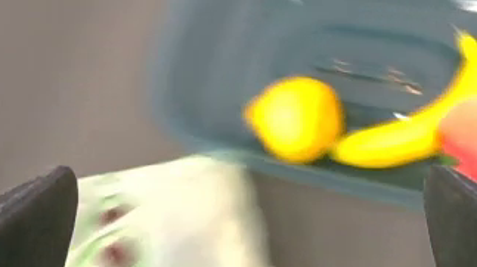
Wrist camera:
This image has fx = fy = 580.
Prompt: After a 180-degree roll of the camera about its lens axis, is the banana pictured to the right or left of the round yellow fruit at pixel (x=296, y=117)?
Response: left

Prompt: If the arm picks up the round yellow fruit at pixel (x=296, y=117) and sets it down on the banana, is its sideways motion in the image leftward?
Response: no

